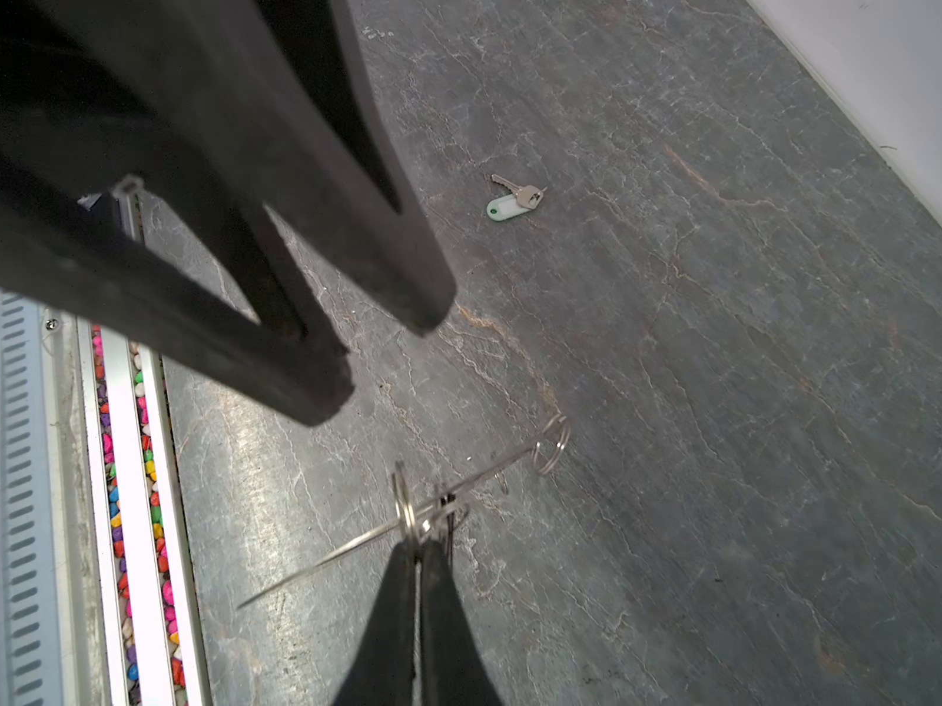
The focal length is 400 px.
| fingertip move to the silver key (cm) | right 11.3, up 3.2, forward 33.3 |
